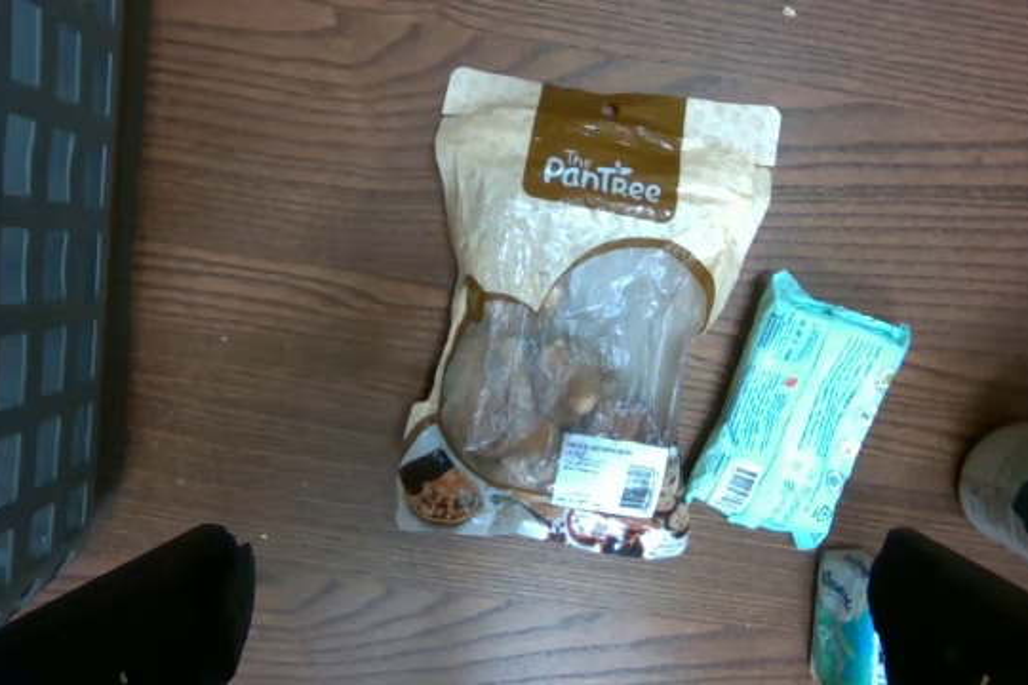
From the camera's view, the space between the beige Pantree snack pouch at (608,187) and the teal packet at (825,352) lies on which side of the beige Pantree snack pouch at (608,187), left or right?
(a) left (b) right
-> (b) right
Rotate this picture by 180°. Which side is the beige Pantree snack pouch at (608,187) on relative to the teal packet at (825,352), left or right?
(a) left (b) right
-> (b) right
